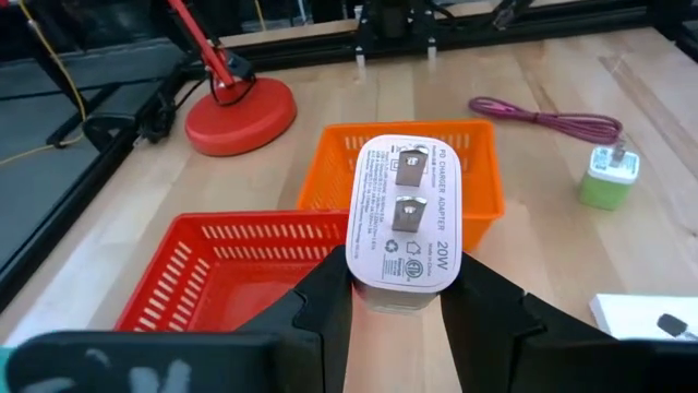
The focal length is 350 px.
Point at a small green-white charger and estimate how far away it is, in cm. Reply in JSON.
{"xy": [609, 178], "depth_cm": 27.4}
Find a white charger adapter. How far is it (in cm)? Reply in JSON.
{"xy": [406, 210], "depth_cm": 8.4}
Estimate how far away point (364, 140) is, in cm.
33.9
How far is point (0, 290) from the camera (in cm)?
32.6
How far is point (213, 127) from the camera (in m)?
0.434
